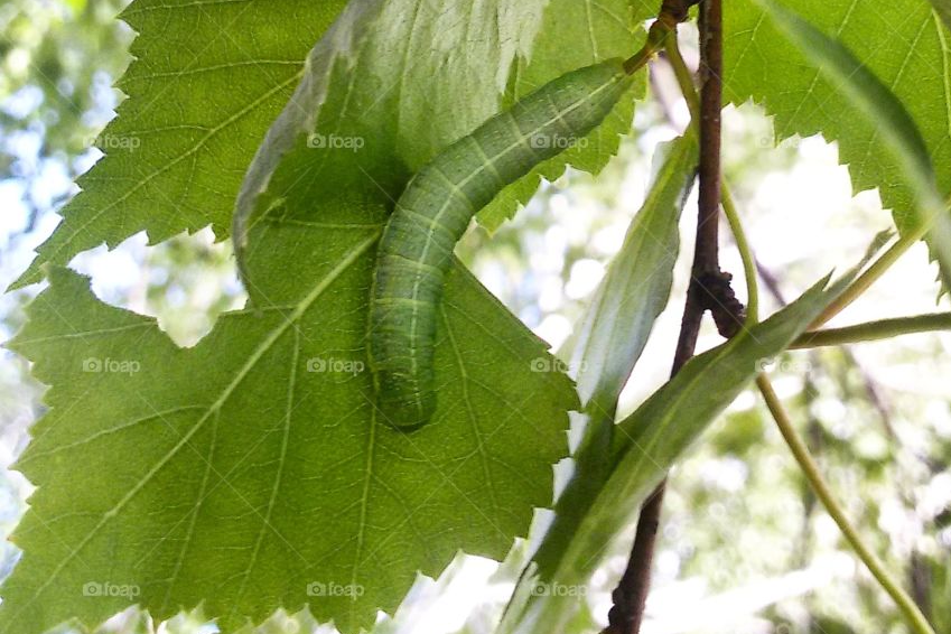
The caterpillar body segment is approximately 0.5 cm in width.
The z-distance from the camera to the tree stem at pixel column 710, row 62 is 13.0 cm.
